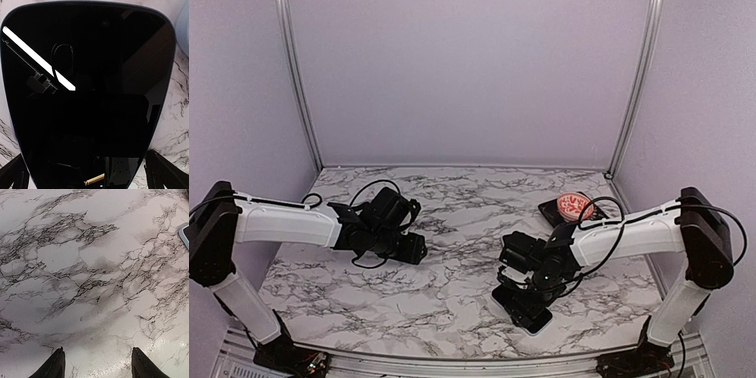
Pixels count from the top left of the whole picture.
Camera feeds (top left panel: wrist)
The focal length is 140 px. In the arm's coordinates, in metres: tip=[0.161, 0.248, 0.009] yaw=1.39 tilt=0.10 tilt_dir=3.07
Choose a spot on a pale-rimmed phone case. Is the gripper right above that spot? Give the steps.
Pale-rimmed phone case: pixel (186, 35)
Spot straight below the gripper: (88, 161)
Gap right in the picture ≈ 0.051 m
Gap up in the picture ≈ 0.089 m
Picture right, in the arm's axes = (cos(yaw), sin(yaw)) = (cos(1.39), sin(1.39)) = (0.180, 0.984)
Picture up, in the arm's axes = (-sin(yaw), cos(yaw)) = (-0.984, 0.180)
Move = gap right × picture right + gap up × picture up = 0.051 × (0.180, 0.984) + 0.089 × (-0.984, 0.180) = (-0.078, 0.066) m
Goal = tip + move = (0.161, 0.248) + (-0.078, 0.066) = (0.083, 0.314) m
Distance to move = √((-0.078)² + 0.066²) = 0.102 m
Lined up (within 0.02 m)? 0.102 ≥ 0.02, so no
